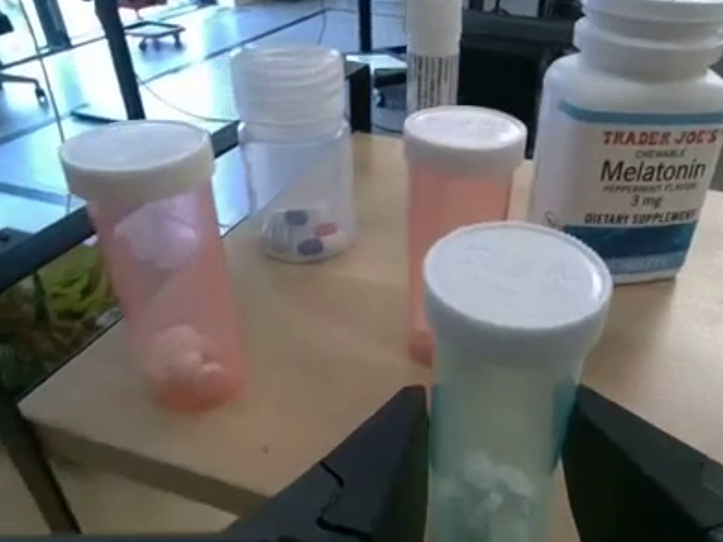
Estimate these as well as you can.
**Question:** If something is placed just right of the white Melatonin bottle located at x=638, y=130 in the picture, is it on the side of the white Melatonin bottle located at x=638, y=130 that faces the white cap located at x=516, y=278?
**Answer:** no

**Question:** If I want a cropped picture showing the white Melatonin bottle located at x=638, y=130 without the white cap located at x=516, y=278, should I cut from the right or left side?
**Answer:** left

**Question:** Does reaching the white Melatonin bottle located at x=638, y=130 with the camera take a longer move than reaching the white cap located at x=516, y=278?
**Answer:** yes

